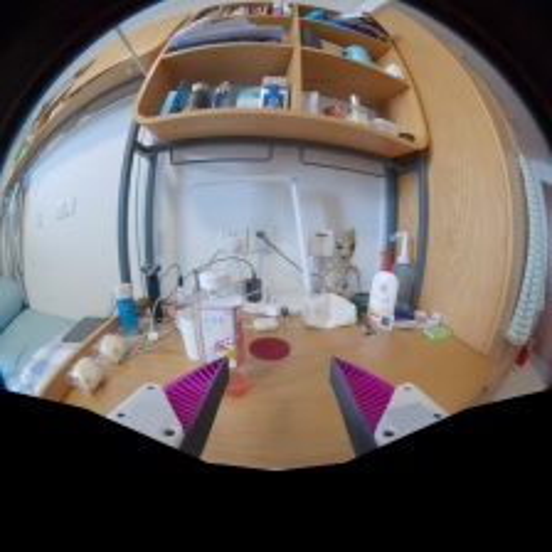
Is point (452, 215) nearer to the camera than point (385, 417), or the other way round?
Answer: point (385, 417)
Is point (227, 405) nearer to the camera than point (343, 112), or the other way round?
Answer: point (227, 405)
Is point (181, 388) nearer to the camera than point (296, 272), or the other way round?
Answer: point (181, 388)
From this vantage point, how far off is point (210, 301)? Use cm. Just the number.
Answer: 25.5
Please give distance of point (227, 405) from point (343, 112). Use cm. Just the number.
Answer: 75.3
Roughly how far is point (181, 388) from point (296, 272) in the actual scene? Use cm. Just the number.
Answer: 63.9
